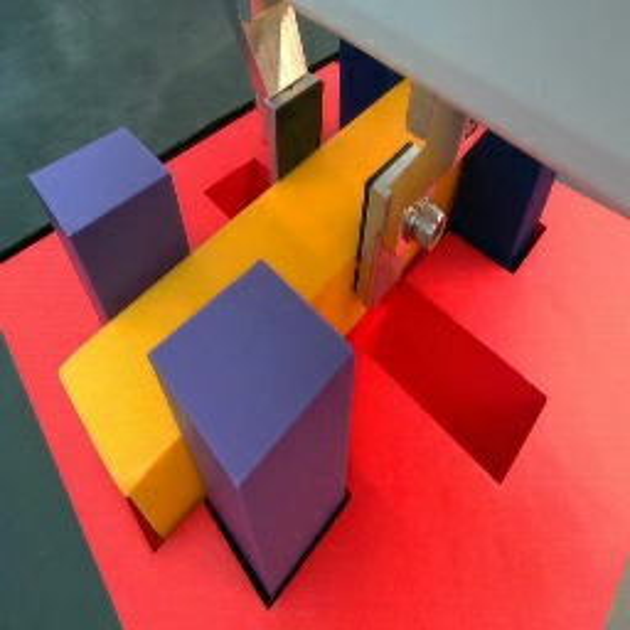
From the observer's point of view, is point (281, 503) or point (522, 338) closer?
point (281, 503)

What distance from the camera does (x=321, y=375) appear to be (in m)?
0.074

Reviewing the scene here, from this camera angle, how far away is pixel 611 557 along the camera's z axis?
0.351ft

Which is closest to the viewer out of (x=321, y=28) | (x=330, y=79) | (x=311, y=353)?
(x=311, y=353)

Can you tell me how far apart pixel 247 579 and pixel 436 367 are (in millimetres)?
104

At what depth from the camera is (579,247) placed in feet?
0.557

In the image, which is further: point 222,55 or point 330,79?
point 222,55

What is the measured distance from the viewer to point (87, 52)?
27.9 cm

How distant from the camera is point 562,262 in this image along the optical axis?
0.165 meters

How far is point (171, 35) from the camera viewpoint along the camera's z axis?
30.9 centimetres

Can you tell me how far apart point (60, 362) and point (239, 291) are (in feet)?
0.329

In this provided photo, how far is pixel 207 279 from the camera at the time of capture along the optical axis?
0.120 m

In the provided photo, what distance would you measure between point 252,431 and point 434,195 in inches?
4.19

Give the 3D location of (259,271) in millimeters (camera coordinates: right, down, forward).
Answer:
(-11, -8, 89)

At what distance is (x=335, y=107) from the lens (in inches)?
9.22

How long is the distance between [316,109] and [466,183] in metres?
0.069

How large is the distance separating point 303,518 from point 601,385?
11.3cm

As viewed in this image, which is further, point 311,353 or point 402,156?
point 402,156

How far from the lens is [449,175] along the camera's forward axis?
0.148 metres

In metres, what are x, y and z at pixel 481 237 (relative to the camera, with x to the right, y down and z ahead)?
(0.075, -0.026, 0.166)

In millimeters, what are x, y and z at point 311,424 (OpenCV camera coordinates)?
(1, 16, 76)

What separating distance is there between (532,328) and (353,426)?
78 millimetres

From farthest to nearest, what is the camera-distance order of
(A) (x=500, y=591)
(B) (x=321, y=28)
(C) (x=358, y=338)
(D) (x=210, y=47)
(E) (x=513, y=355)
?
(B) (x=321, y=28) > (D) (x=210, y=47) > (C) (x=358, y=338) > (E) (x=513, y=355) > (A) (x=500, y=591)
